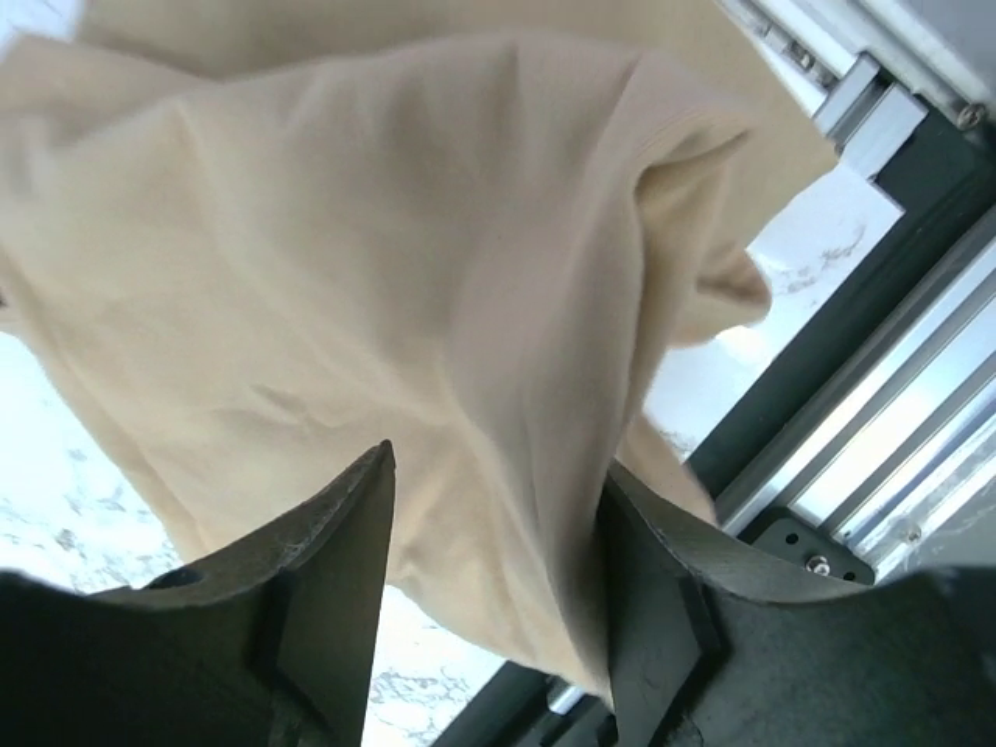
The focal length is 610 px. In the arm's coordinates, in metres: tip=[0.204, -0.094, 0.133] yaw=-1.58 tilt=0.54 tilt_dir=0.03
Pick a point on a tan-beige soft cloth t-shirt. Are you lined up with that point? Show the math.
Tan-beige soft cloth t-shirt: pixel (308, 232)
Going straight down, the gripper lands at: (495, 330)
Gap right in the picture ≈ -0.055 m
Gap up in the picture ≈ 0.048 m
Picture right, in the arm's axes = (cos(yaw), sin(yaw)) = (cos(-1.58), sin(-1.58)) = (-0.009, -1.000)
Picture up, in the arm's axes = (-sin(yaw), cos(yaw)) = (1.000, -0.009)
Move = gap right * picture right + gap up * picture up = -0.055 * (-0.009, -1.000) + 0.048 * (1.000, -0.009) = (0.048, 0.055) m
Goal = tip + move = (0.204, -0.094) + (0.048, 0.055) = (0.252, -0.039) m
Distance to move = sqrt(0.048^2 + 0.055^2) = 0.073 m
Lined up (within 0.02 m)? 0.073 >= 0.02, so no
